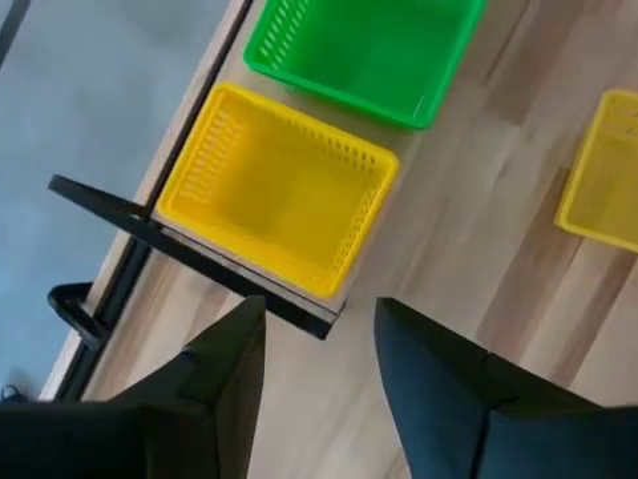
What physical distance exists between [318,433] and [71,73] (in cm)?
155.4

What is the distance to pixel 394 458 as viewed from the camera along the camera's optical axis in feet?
1.314

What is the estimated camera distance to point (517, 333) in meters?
0.395

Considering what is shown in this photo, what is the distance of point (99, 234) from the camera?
1.390 m

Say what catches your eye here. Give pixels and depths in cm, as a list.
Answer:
- yellow shelf basket [275, 200]: 40.5 cm

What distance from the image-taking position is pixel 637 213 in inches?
15.30

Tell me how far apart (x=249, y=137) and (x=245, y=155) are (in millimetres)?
16

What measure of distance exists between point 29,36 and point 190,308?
1607 millimetres

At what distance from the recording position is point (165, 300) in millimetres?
441

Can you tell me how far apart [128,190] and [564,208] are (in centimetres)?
132.9

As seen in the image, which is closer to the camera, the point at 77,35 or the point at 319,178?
the point at 319,178

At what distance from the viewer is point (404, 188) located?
0.417m

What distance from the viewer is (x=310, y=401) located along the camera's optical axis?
0.414m

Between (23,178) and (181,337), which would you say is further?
(23,178)

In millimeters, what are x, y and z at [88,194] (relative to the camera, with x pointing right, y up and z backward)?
(-159, 31, -285)

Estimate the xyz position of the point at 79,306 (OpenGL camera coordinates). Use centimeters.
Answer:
(-25.3, -7.1, -43.4)

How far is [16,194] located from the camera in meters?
1.444
